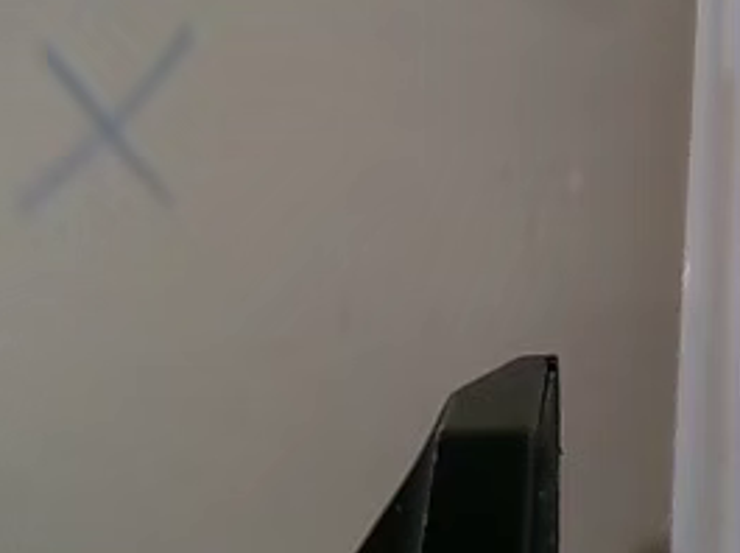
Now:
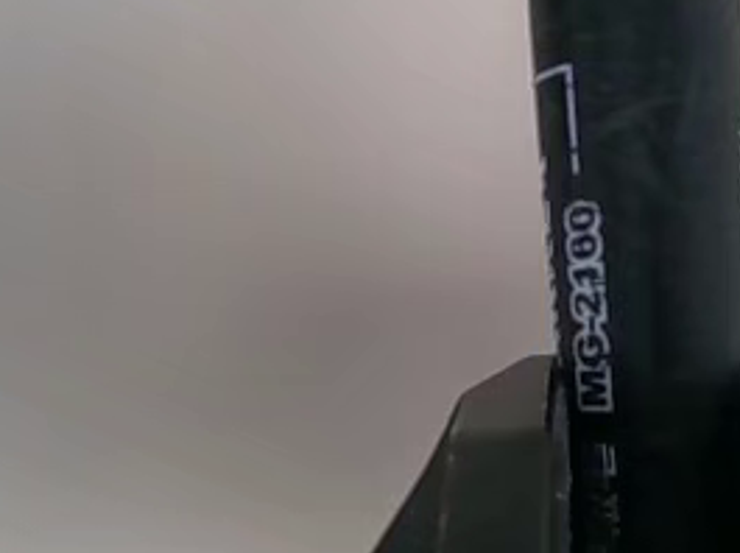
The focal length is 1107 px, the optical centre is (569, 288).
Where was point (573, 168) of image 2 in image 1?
moved
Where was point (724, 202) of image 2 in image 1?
moved
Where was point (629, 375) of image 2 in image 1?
moved
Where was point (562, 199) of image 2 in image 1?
moved
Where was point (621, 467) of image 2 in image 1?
moved
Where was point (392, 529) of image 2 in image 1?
on the gripper
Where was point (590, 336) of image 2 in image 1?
moved
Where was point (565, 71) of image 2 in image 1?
moved
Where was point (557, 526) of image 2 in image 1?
on the gripper
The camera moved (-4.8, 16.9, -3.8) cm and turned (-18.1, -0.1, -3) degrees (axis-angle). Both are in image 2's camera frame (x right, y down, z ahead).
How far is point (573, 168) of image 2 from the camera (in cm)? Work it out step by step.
Match in image 1: it moved, so can't triangulate
Depth by eye ≈ 8.7 cm
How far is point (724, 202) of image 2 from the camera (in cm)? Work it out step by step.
Match in image 1: it moved, so can't triangulate
Depth by eye ≈ 8.8 cm
